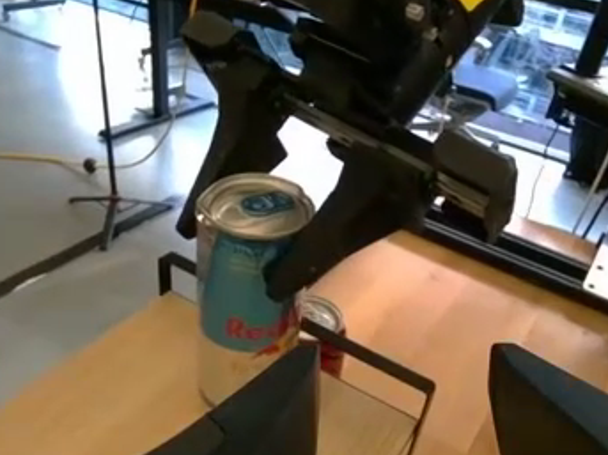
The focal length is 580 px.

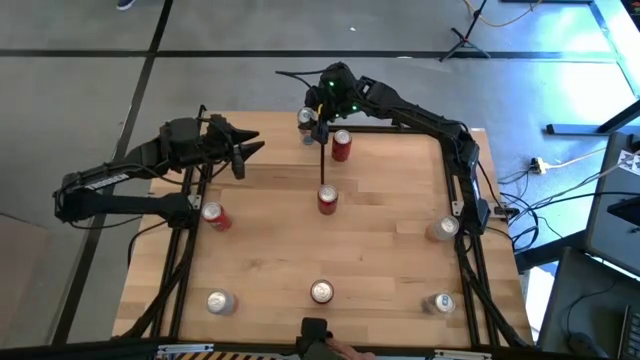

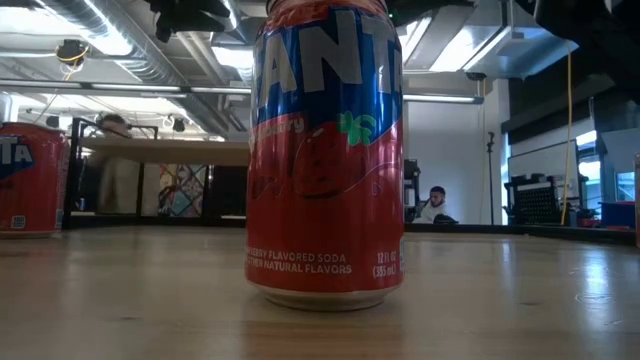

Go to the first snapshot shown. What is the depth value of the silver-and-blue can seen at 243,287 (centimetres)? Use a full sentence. The z-distance from the camera to the silver-and-blue can seen at 243,287 is 25.8 cm.
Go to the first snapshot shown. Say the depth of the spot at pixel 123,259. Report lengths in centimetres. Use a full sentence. As far as I can tell, the spot at pixel 123,259 is 212.3 cm from the camera.
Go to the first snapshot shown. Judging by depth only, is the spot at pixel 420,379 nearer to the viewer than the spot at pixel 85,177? yes
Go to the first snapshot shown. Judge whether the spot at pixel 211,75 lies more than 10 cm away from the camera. yes
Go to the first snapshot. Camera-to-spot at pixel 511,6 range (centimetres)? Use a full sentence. The photo places the spot at pixel 511,6 at a depth of 27.2 cm.
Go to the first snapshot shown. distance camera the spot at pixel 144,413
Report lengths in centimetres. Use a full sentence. The spot at pixel 144,413 is at a depth of 32.1 cm.
